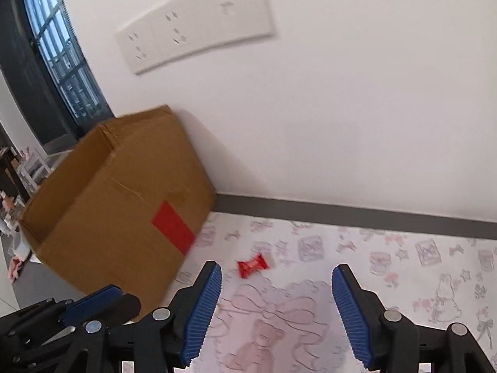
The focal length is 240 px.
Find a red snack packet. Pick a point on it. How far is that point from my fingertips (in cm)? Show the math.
Where the fingertips would meet: pixel (277, 272), depth: about 12.9 cm
Red snack packet: pixel (246, 268), depth: about 35.7 cm
Forward = object depth - fingertip depth = 35.7 - 12.9 = 22.8 cm
Right of the fingertips: about -4.5 cm
Down from the fingertips: about 5.9 cm
Distance = sqrt(forward^2 + right^2 + down^2) = sqrt(22.8^2 + (-4.5)^2 + 5.9^2) = 24.0 cm
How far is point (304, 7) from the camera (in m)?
0.19
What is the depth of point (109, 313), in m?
0.12
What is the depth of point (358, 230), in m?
0.37
